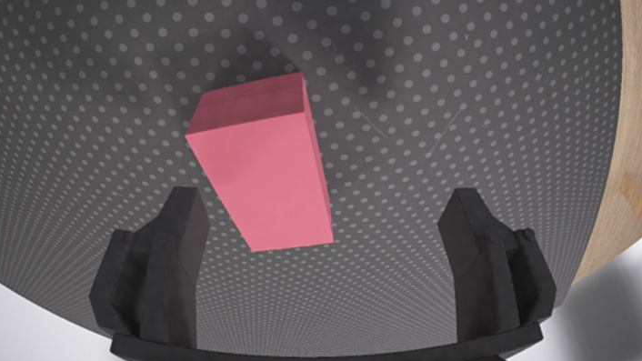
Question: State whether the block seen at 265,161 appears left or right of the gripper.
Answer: Left.

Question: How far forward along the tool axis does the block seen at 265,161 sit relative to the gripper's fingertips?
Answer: About 1.2 centimetres.

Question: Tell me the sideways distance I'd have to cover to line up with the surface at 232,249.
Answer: 5.7 centimetres left.

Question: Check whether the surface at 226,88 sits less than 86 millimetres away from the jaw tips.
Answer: Yes.

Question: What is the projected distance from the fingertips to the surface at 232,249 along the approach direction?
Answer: About 4.0 centimetres.

